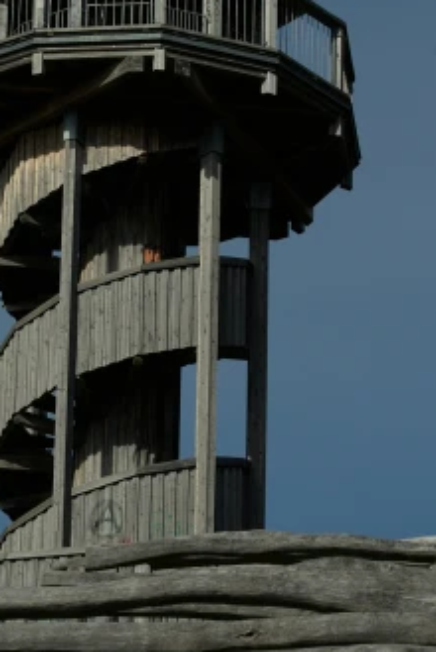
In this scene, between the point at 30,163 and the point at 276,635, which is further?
the point at 30,163

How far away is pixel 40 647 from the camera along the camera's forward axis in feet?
29.2

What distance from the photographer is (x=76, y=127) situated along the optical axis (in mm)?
23346

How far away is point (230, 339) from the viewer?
23.4 m

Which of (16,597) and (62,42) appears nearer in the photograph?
(16,597)

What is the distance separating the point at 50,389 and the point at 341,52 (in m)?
5.32

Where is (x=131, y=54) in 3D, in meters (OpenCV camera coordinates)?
(-0.87, -2.75, 22.70)

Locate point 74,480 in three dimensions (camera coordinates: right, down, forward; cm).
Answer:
(-152, 163, 2363)

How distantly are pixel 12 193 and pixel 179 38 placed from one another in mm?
2837

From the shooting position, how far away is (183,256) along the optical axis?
24363mm

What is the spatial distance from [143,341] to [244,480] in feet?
6.17

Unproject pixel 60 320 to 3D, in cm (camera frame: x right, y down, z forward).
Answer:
(-160, -6, 2278)

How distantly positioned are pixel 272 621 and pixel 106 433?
14655mm

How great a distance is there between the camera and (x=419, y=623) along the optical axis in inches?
351

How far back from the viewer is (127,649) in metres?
9.03

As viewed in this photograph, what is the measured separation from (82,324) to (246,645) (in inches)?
555

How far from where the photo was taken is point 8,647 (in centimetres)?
888

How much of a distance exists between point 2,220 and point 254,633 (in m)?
15.8

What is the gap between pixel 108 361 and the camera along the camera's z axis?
22.6m

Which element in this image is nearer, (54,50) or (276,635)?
(276,635)

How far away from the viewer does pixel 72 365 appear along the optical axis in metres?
22.6
